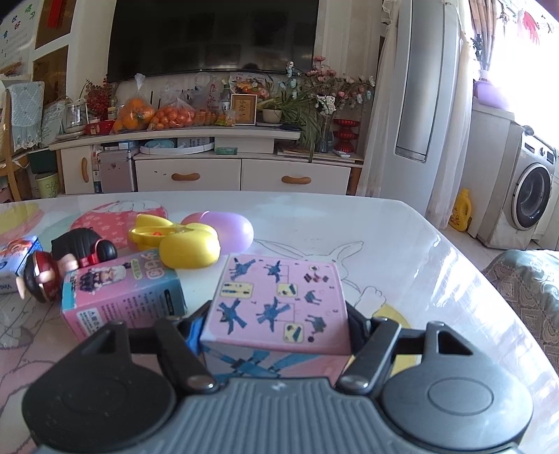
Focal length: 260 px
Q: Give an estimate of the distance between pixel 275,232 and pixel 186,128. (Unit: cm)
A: 102.9 centimetres
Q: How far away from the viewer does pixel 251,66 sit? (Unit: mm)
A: 1122 millimetres
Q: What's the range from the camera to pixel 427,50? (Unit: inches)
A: 31.6 inches
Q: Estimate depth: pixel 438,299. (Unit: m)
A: 0.194 metres
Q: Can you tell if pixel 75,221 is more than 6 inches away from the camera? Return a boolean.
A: true
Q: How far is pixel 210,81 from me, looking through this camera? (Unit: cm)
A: 115.6 centimetres
